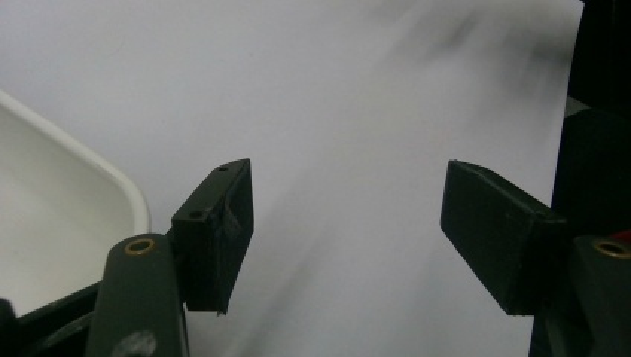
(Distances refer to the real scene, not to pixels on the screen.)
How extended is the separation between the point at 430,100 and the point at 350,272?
0.167 m

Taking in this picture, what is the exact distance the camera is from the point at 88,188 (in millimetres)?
170

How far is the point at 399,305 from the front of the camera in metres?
0.166

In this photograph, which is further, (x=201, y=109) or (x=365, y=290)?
(x=201, y=109)

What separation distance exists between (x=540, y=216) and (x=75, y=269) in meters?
0.181

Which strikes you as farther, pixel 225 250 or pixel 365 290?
pixel 365 290

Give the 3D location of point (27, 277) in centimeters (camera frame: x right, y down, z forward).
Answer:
(-12.8, 4.5, 14.3)

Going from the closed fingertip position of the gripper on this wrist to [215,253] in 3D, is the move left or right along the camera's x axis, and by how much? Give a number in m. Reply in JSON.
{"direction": "left", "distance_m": 0.033}

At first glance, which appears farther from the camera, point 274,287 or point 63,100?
point 63,100

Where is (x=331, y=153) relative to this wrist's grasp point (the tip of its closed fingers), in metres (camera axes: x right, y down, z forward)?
(0.001, -0.022, 0.102)

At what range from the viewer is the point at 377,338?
155mm

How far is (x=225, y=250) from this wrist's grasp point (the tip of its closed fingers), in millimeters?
48

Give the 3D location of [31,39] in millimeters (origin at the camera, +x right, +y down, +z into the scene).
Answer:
(-199, -98, 226)

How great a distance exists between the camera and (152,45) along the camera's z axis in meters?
0.244

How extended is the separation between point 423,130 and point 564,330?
0.194 meters

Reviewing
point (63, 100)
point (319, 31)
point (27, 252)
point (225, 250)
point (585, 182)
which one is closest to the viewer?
point (225, 250)

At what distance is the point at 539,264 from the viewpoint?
0.071m

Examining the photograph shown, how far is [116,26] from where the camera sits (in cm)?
24.9

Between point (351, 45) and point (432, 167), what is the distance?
138 millimetres

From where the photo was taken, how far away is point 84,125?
19.4 centimetres

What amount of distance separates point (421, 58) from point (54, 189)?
29.3 centimetres

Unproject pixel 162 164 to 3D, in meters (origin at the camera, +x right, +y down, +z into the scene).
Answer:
(-0.088, -0.008, 0.188)

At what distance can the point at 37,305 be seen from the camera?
0.138 metres

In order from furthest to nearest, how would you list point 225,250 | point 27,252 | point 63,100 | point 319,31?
point 319,31 > point 63,100 > point 27,252 > point 225,250

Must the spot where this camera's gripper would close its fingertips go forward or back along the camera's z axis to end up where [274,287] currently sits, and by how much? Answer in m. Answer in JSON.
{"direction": "forward", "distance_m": 0.048}

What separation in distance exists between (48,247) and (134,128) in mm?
81

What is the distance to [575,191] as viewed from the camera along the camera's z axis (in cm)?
24.2
